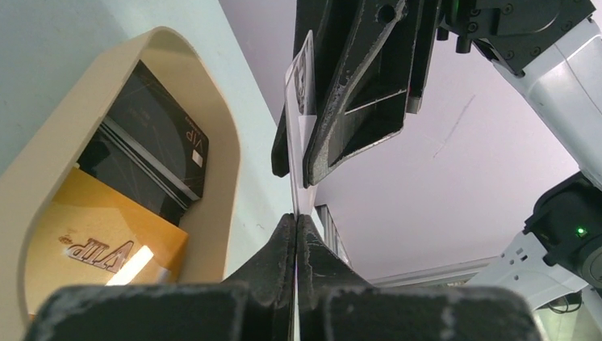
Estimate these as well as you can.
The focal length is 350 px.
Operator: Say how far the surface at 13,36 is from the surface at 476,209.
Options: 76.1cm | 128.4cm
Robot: 76.1cm
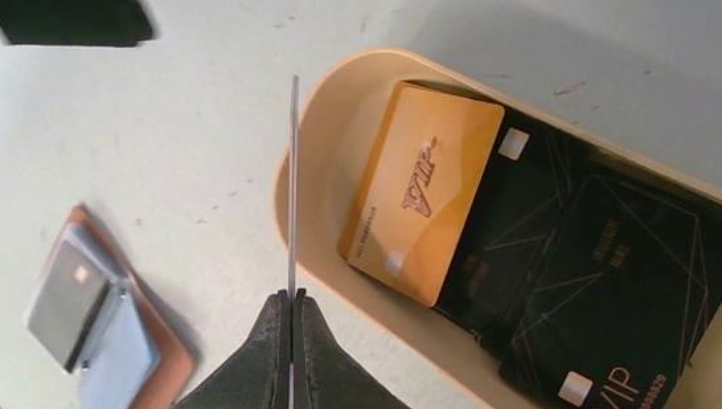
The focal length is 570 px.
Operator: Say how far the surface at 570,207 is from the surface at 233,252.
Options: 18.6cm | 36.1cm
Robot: 18.6cm
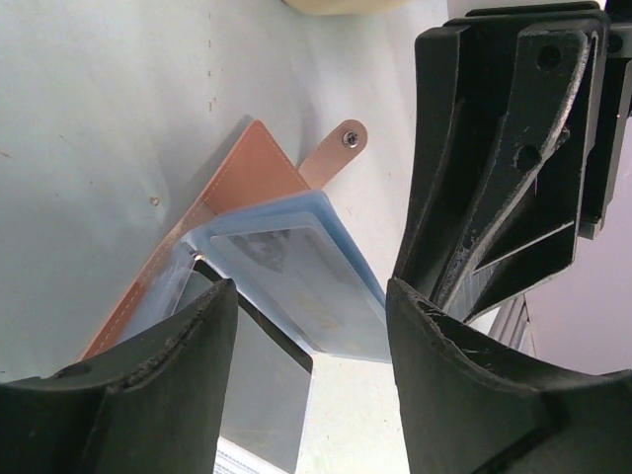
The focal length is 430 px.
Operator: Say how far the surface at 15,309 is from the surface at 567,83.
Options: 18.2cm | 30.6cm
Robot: 18.2cm
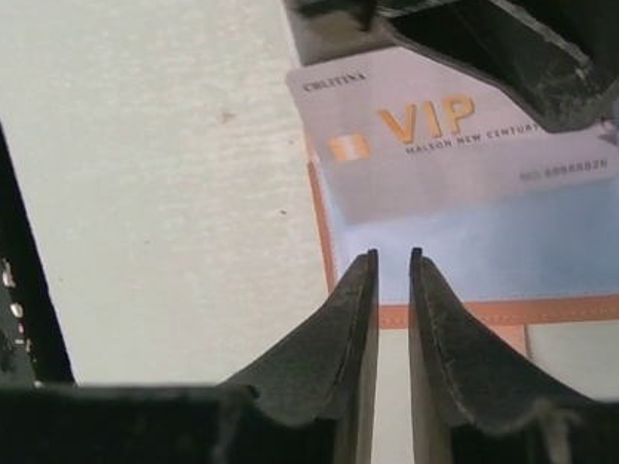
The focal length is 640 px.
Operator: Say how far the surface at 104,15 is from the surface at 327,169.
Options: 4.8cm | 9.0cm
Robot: 9.0cm
